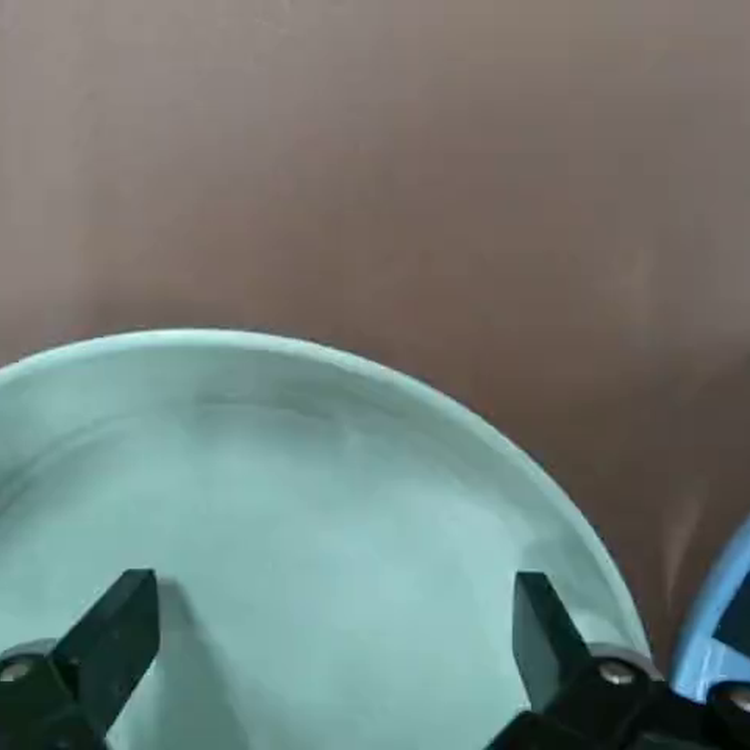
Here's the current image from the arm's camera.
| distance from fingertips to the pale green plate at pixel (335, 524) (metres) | 0.024 |
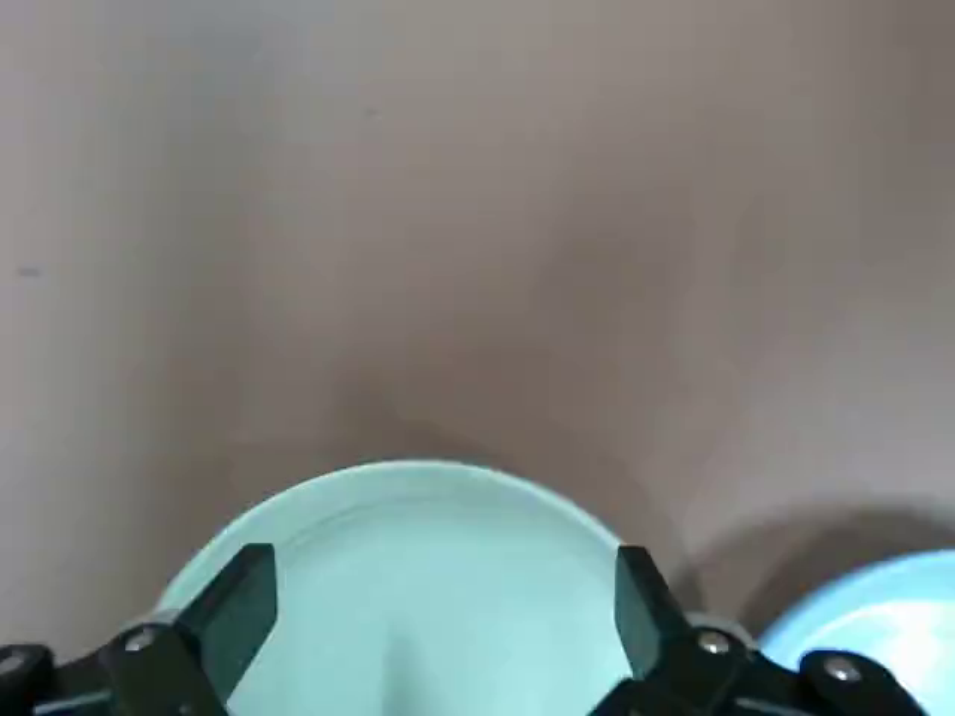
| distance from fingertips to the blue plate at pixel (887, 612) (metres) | 0.197 |
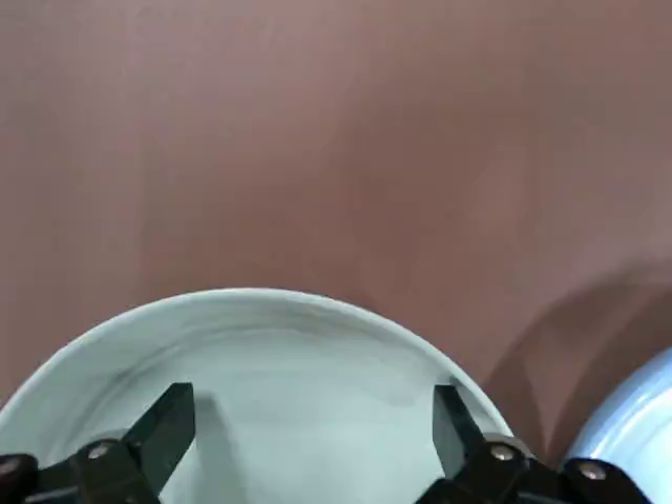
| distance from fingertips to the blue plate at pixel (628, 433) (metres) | 0.116 |
